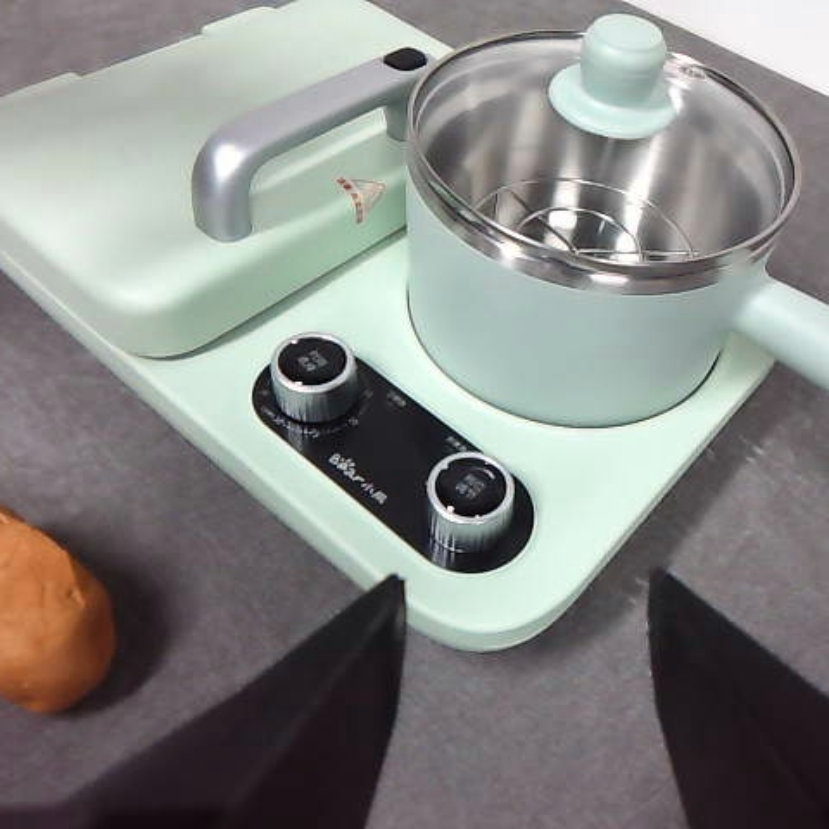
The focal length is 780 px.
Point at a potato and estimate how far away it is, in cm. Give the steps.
Pixel: (37, 612)
Edge pixels: (37, 531), (37, 710)
Apparent size = 710 - 531 = 179 px
Real size ≈ 6.3 cm
Depth = focal length × real size / apparent size = 780 × 6.3 / 179 = 27.5 cm
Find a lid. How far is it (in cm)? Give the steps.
Pixel: (608, 130)
Edge pixels: (408, 154), (795, 154)
Apparent size = 795 - 408 = 387 px
Real size ≈ 15.7 cm
Depth = focal length × real size / apparent size = 780 × 15.7 / 387 = 31.6 cm
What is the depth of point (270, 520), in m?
0.351
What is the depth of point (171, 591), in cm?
32.5
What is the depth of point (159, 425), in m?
0.374
